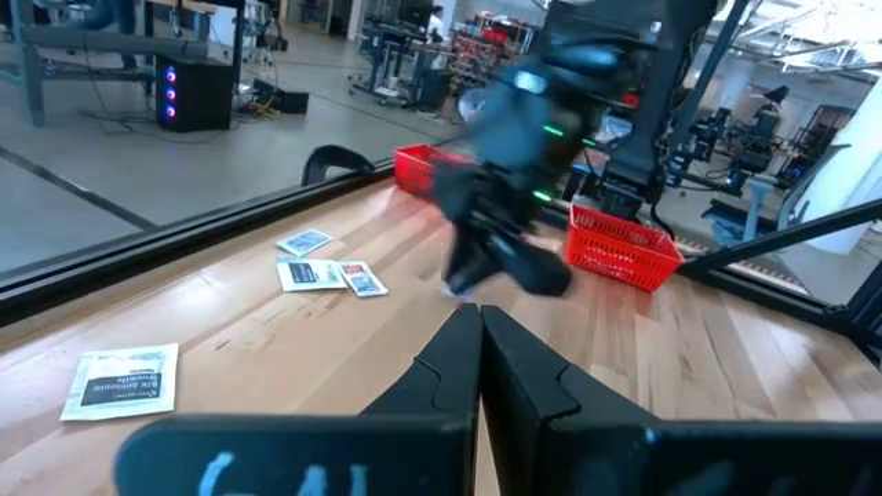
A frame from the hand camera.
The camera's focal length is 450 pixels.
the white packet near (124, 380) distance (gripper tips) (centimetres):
26
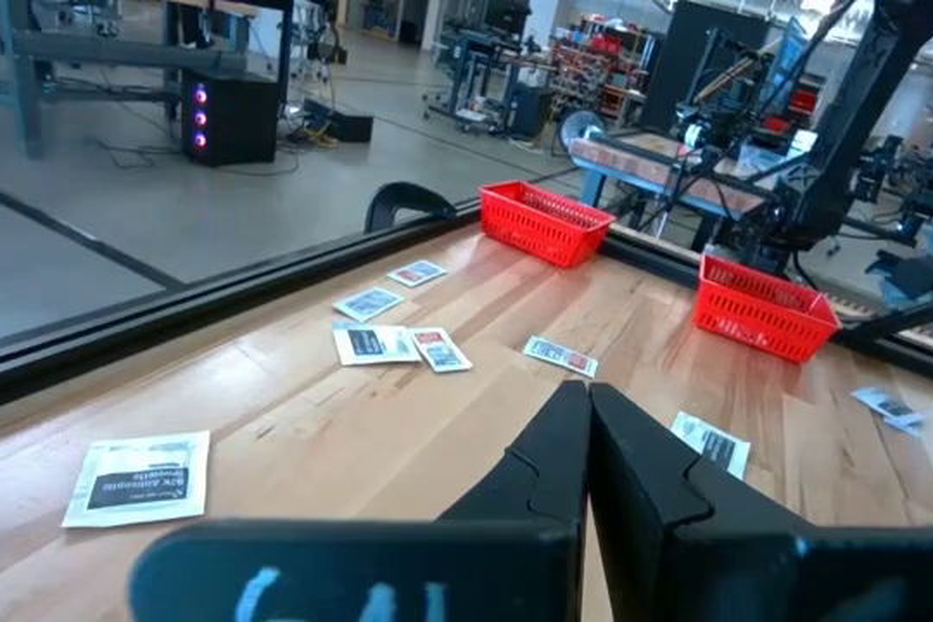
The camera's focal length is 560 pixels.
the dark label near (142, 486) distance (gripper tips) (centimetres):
25
